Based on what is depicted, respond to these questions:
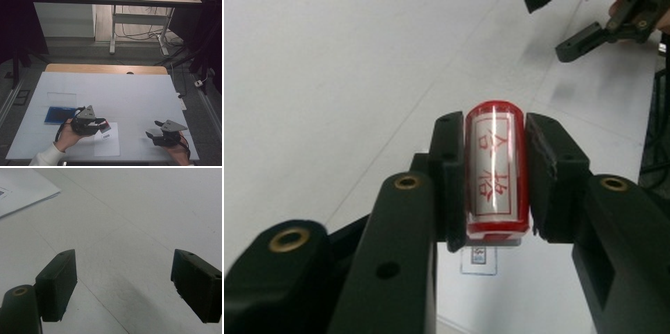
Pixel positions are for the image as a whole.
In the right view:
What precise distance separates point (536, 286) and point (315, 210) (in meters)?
0.160

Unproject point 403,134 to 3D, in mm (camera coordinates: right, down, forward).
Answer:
(-36, -27, 256)

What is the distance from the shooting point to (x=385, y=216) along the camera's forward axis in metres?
0.069

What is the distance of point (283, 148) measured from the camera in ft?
0.811

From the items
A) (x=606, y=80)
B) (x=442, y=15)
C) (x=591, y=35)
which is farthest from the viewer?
(x=442, y=15)

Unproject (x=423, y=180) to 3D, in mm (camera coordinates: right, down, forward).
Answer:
(-6, 4, 81)

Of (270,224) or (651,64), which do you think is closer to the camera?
(270,224)

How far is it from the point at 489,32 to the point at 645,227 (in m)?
0.317

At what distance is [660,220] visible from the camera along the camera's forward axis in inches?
2.45

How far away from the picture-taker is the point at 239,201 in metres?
0.224

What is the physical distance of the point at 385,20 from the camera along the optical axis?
33.5 centimetres

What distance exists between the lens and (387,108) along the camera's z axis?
0.271m

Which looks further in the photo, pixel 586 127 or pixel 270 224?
pixel 586 127

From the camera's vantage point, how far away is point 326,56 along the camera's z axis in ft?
0.990

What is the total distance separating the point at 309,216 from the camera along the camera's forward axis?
0.218 meters

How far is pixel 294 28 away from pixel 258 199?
0.630ft

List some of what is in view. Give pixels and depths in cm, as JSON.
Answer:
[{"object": "red rubber stamp", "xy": [496, 170], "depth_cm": 9.6}]

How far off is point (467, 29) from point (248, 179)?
0.253 meters
